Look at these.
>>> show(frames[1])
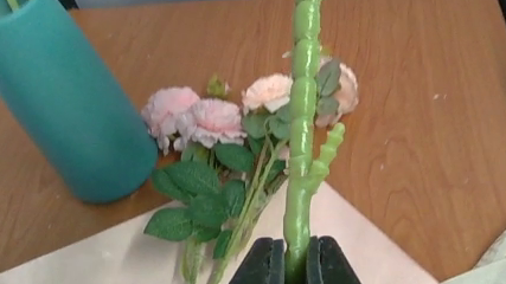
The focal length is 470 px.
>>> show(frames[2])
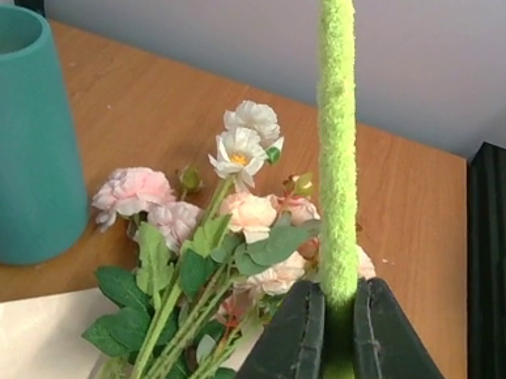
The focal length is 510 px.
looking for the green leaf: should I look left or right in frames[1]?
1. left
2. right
1
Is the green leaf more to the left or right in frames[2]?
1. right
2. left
2
